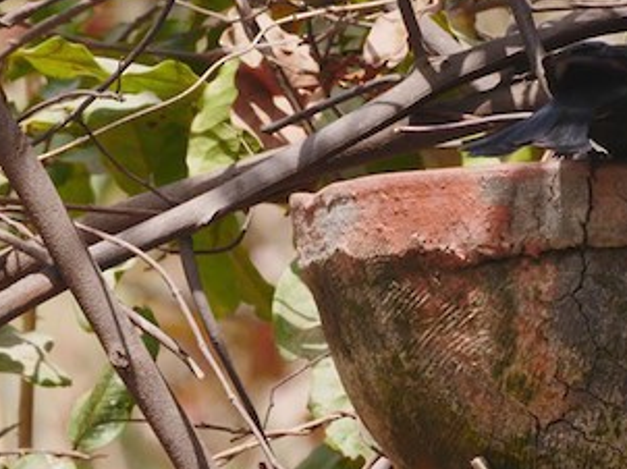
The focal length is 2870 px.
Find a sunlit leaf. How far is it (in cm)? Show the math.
Position in the image: (216, 125)
Opposite edges: (210, 169), (229, 61)
Apparent span = sqrt((229 - 210)**2 + (169 - 61)**2) = 110 px
Actual span ~ 6.1 cm
Depth = focal length * actual span / apparent span = 2870 * 6.1 / 110 = 159.2 cm
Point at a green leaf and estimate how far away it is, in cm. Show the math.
Position in the image: (100, 69)
Opposite edges: (11, 57), (194, 84)
Apparent span = sqrt((194 - 11)**2 + (84 - 57)**2) = 185 px
Actual span ~ 10.6 cm
Depth = focal length * actual span / apparent span = 2870 * 10.6 / 185 = 164.4 cm
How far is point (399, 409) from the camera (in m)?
1.263
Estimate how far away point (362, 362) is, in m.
1.264
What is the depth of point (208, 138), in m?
1.605
